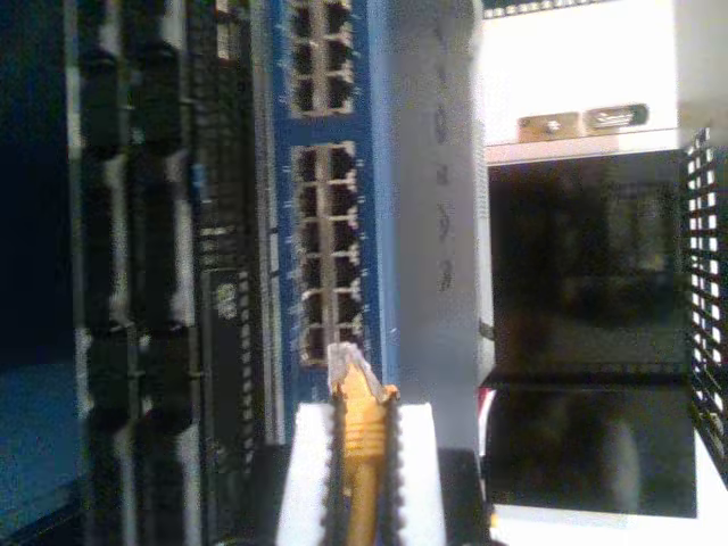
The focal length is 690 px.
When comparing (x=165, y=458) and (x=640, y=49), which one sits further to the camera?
(x=640, y=49)

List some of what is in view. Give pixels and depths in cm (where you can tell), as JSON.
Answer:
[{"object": "clear plug", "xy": [347, 366]}, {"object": "blue switch", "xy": [381, 171], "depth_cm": 26.8}, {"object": "port block", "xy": [324, 251], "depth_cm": 27.1}]

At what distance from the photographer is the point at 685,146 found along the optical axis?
1.910 feet

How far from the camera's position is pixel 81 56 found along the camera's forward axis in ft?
0.95

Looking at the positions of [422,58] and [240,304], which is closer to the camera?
[240,304]

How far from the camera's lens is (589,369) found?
2.946ft

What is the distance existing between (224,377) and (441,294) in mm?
135

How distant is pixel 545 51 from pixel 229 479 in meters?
0.68

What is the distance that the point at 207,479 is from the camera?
0.27 metres

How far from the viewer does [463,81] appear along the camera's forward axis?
45.1 centimetres

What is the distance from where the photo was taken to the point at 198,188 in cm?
27.3

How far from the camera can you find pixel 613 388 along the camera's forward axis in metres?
0.89

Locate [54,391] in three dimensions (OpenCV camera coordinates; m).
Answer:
(-0.189, 0.072, 0.414)

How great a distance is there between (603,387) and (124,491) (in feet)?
2.39

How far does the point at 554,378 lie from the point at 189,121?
72.8 centimetres

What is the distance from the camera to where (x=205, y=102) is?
274mm

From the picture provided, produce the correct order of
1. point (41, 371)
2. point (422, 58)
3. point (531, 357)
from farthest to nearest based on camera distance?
point (531, 357)
point (41, 371)
point (422, 58)

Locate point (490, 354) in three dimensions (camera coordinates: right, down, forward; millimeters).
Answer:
(142, 101, 835)
